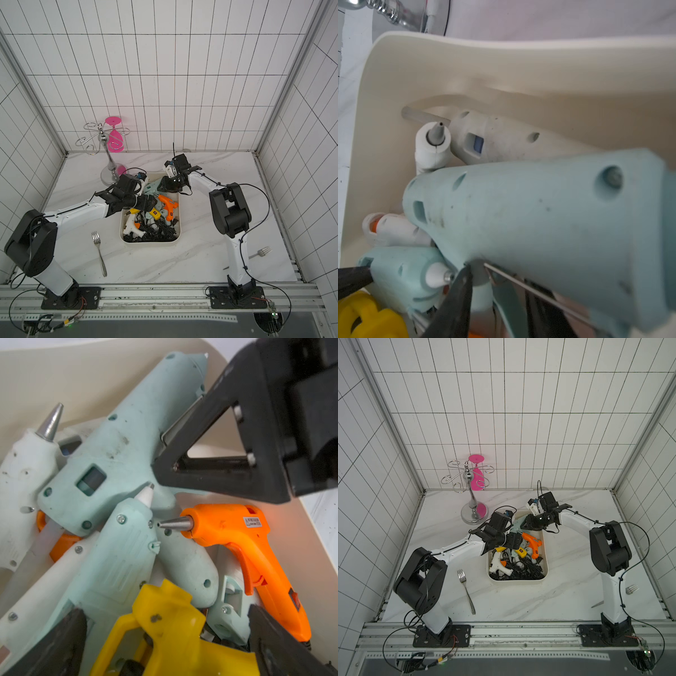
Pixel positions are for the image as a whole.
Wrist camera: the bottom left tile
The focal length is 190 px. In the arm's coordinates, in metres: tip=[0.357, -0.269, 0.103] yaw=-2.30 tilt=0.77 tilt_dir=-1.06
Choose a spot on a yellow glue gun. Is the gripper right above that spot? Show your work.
Yellow glue gun: at (175, 648)
Where the gripper would land: (162, 615)
Error right in the image ≈ 0.000 m
Error up in the image ≈ -0.008 m
Image right, in the arm's axes = (cos(yaw), sin(yaw)) = (cos(-2.30), sin(-2.30)) = (-0.666, -0.746)
Image up, in the arm's axes = (-sin(yaw), cos(yaw)) = (0.746, -0.666)
Move = error right * image right + error up * image up = 0.000 * (-0.666, -0.746) + (-0.008) * (0.746, -0.666) = (-0.006, 0.005) m
New position = tip + move = (0.357, -0.269) + (-0.006, 0.005) = (0.351, -0.264) m
Distance to move = sqrt((-0.006)^2 + 0.005^2) = 0.008 m
Lined up (within 0.02 m)? 0.008 < 0.02, so yes
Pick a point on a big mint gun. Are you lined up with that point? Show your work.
Big mint gun: at (117, 455)
Where the gripper would land: (162, 615)
Error right in the image ≈ -0.026 m
Error up in the image ≈ 0.084 m
Image right, in the arm's axes = (cos(yaw), sin(yaw)) = (cos(-2.30), sin(-2.30)) = (-0.666, -0.746)
Image up, in the arm's axes = (-sin(yaw), cos(yaw)) = (0.746, -0.666)
Move = error right * image right + error up * image up = -0.026 * (-0.666, -0.746) + 0.084 * (0.746, -0.666) = (0.080, -0.037) m
New position = tip + move = (0.357, -0.269) + (0.080, -0.037) = (0.437, -0.306) m
Distance to move = sqrt(0.080^2 + (-0.037)^2) = 0.088 m
Lined up (within 0.02 m)? 0.088 >= 0.02, so no
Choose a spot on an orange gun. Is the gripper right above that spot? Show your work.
Orange gun: at (234, 528)
Where the gripper would land: (162, 615)
Error right in the image ≈ 0.056 m
Error up in the image ≈ 0.044 m
Image right, in the arm's axes = (cos(yaw), sin(yaw)) = (cos(-2.30), sin(-2.30)) = (-0.666, -0.746)
Image up, in the arm's axes = (-sin(yaw), cos(yaw)) = (0.746, -0.666)
Move = error right * image right + error up * image up = 0.056 * (-0.666, -0.746) + 0.044 * (0.746, -0.666) = (-0.004, -0.071) m
New position = tip + move = (0.357, -0.269) + (-0.004, -0.071) = (0.353, -0.340) m
Distance to move = sqrt((-0.004)^2 + (-0.071)^2) = 0.071 m
Lined up (within 0.02 m)? 0.071 >= 0.02, so no
